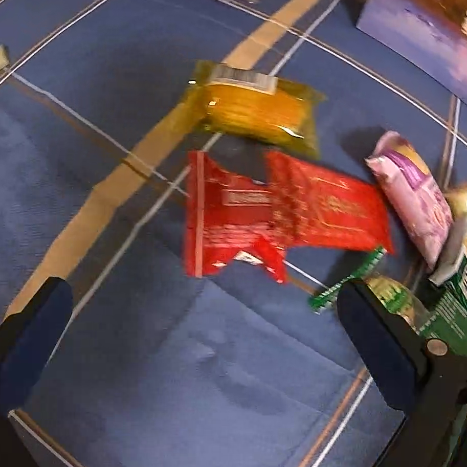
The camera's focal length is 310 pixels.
Q: If you number the objects in this photo along a horizontal line so that the yellow cake packet near (245, 103) gets a smaller number than the red packet near (321, 206), do you start counting from the left or right?
A: left
Q: Which side edge of the image, left or right, would the red packet near (321, 206) reach first if pushed sideways along the shortest route out?
A: right
